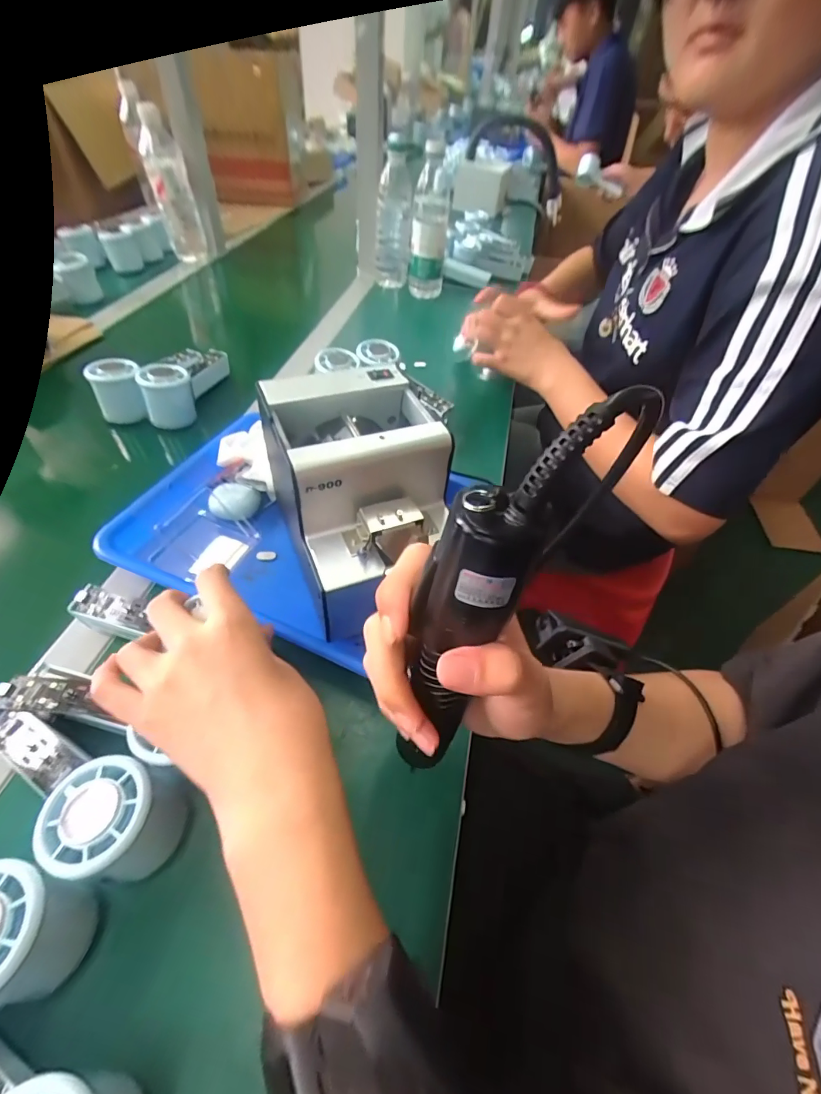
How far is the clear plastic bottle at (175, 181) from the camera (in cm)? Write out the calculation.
Edge pixels: (142, 101), (196, 260)
Real span ≈ 30.3 cm
Span in the image = √((196 - 142)² + (260 - 101)²) = 168 px
Focal length ≈ 460 px
Depth = focal length · real span / span in the image = 460 · 30.3 / 168 = 83.0 cm
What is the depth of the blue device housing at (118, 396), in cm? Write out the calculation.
Edge pixels: (114, 357), (114, 425)
Real span ≈ 8.1 cm
Span in the image = 425 - 357 = 68 px
Depth = focal length · real span / span in the image = 460 · 8.1 / 68 = 54.8 cm
